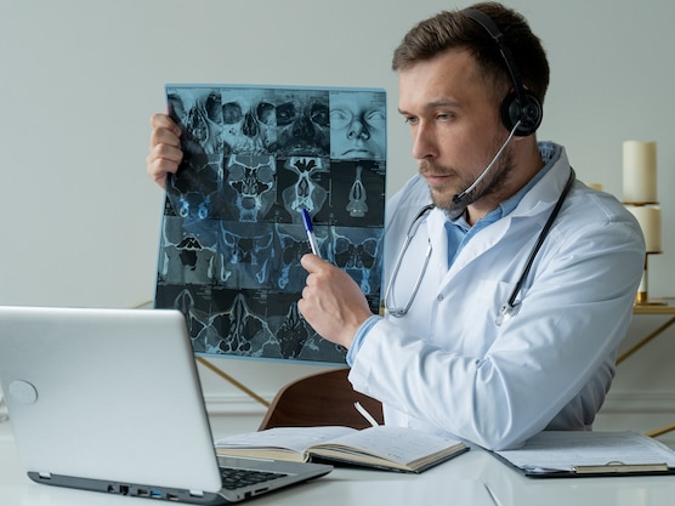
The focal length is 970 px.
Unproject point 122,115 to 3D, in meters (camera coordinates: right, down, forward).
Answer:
(-0.71, -0.45, 3.21)

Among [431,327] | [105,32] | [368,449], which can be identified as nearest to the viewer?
[368,449]

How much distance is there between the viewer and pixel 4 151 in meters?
3.23

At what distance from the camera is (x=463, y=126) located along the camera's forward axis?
1.82 m

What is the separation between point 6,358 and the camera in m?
1.22

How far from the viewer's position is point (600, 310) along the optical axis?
1.63m

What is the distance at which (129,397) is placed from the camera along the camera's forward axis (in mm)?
1151

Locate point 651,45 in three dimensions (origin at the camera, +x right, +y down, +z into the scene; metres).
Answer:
(1.03, -0.68, 3.20)

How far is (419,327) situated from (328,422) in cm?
45

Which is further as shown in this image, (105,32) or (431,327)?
(105,32)

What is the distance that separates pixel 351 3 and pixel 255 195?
55.2 inches

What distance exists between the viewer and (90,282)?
10.6 ft

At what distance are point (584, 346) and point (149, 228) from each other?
1.95 m

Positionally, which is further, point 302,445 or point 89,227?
point 89,227

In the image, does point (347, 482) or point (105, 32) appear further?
point (105, 32)

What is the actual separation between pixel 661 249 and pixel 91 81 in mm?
1904

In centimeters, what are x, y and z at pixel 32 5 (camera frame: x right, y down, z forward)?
(-100, -81, 319)

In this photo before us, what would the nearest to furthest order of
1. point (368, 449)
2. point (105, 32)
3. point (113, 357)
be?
point (113, 357), point (368, 449), point (105, 32)

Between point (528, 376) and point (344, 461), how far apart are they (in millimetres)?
350

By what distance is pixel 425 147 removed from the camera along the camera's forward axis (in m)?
1.82

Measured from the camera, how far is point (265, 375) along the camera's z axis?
129 inches

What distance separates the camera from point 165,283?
2.04 m

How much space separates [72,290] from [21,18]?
35.7 inches
